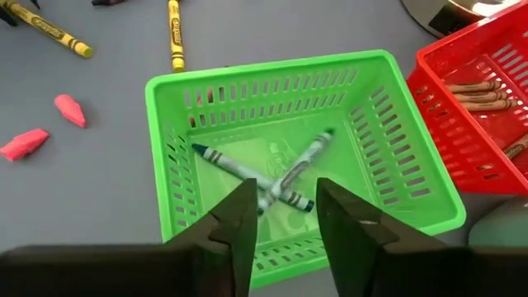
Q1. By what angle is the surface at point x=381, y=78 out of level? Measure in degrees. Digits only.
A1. 81

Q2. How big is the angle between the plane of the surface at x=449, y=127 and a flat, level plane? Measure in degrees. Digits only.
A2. 79

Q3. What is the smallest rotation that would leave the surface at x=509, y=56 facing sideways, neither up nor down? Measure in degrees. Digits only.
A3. 12

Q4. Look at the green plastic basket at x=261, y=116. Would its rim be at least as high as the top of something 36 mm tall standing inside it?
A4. Yes.

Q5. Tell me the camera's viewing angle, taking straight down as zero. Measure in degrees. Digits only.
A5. 21

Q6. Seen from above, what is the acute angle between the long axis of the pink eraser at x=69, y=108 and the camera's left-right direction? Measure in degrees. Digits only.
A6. 42

